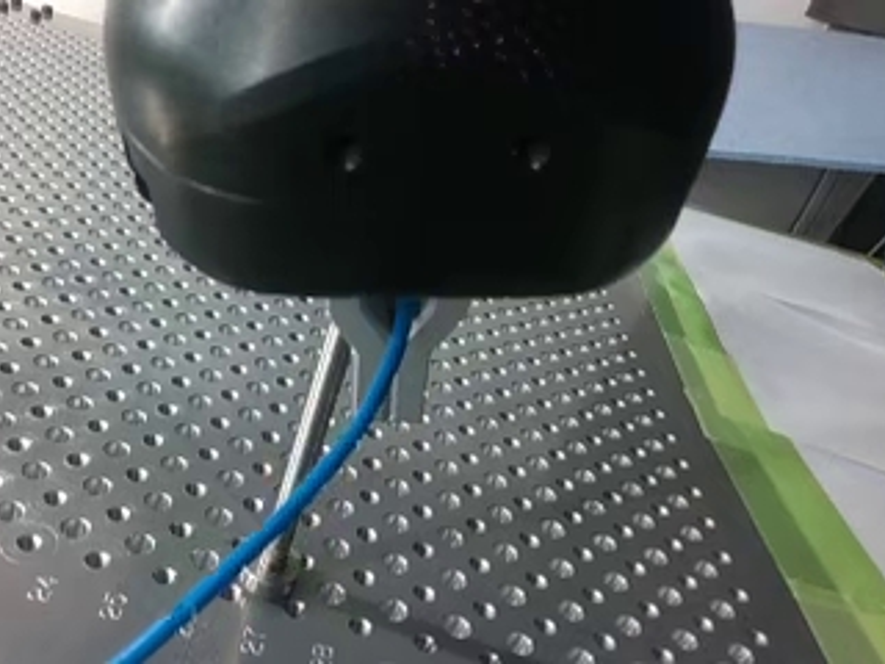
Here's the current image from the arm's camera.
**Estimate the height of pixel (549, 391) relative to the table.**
Approx. 0 millimetres

